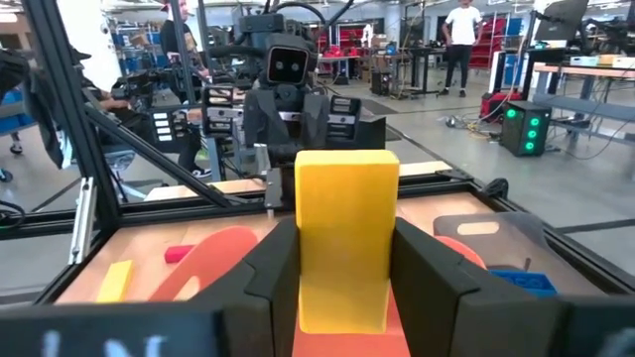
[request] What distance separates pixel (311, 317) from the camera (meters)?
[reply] 0.106 meters
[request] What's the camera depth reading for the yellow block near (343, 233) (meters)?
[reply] 0.096 meters
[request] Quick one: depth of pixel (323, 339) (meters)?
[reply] 0.344 meters
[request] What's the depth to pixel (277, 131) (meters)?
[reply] 0.344 meters
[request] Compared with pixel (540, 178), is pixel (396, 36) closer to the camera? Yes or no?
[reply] no
